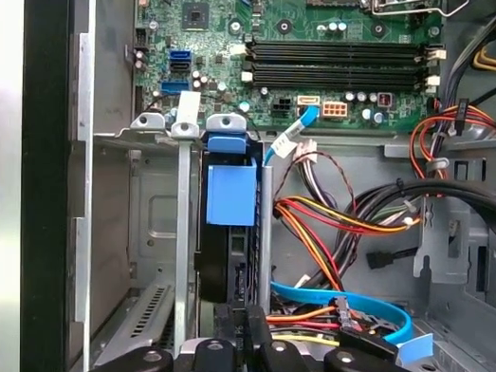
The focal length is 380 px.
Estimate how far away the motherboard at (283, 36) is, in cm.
30.5
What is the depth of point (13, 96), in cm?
32.8
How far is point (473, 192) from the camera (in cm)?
23.0
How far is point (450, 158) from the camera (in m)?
0.278
